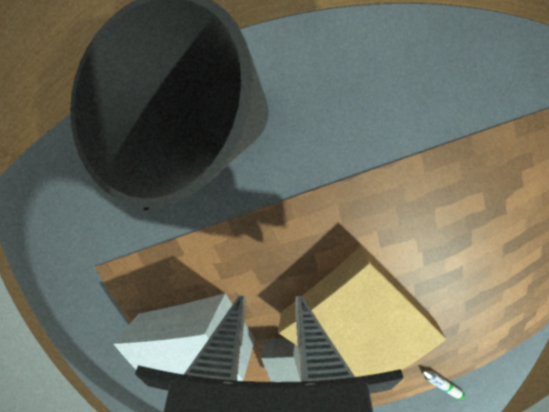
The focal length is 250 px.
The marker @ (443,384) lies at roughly 194 mm from the camera.
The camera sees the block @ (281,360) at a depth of 183 mm.
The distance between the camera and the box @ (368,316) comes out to 158 mm.
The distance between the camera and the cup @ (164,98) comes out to 117 mm.
